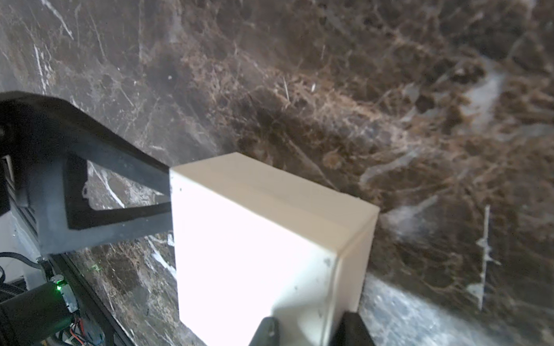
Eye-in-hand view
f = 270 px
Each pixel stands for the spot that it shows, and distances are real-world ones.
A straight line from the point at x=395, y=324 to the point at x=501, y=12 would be 10.8 cm long.
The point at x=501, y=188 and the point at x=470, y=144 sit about 1.5 cm from each other.
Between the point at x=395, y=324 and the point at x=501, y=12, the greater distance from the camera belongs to the point at x=395, y=324.
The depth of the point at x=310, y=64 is 10.4 cm.
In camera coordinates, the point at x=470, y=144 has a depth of 7.5 cm.
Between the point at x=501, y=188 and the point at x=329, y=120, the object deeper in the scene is the point at x=329, y=120.
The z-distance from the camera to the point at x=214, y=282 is 10.7 cm.
